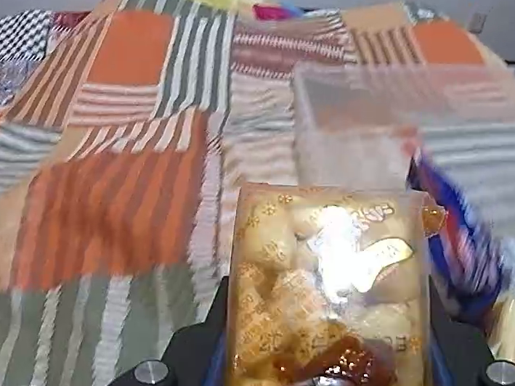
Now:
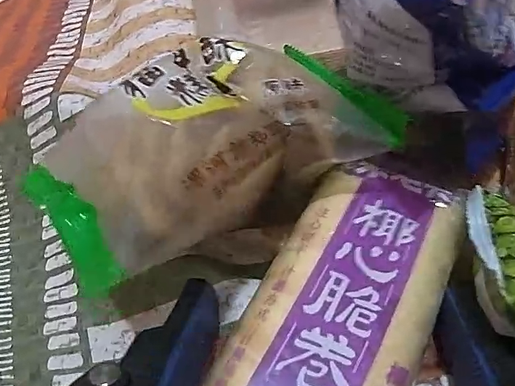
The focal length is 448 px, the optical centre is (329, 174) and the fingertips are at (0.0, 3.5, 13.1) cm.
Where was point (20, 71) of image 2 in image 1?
[178, 231]
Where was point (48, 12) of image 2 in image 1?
[187, 183]
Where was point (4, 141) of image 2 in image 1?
[171, 280]
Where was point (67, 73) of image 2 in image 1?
[217, 245]
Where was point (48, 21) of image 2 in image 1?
[189, 191]
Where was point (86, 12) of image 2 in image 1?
[218, 192]
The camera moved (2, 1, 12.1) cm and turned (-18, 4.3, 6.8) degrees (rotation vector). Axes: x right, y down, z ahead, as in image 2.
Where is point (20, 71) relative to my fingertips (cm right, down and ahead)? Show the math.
In image 1: (178, 231)
Lens distortion: too large to triangulate
Depth by eye ≈ 17.2 cm
Right of the camera ≈ -14.7 cm
Down from the camera ≈ -4.9 cm
Offset = (right, down, depth) - fingertips = (-14.7, -4.9, 17.2) - (0.0, 3.5, 13.1) = (-14.7, -8.4, 4.1) cm
Between the fingers? no
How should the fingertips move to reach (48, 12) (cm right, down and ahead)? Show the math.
In image 1: (187, 183)
Lens distortion: too large to triangulate
Depth by eye ≈ 22.3 cm
Right of the camera ≈ -17.3 cm
Down from the camera ≈ -10.0 cm
Offset = (right, down, depth) - fingertips = (-17.3, -10.0, 22.3) - (0.0, 3.5, 13.1) = (-17.3, -13.5, 9.2) cm
Between the fingers? no
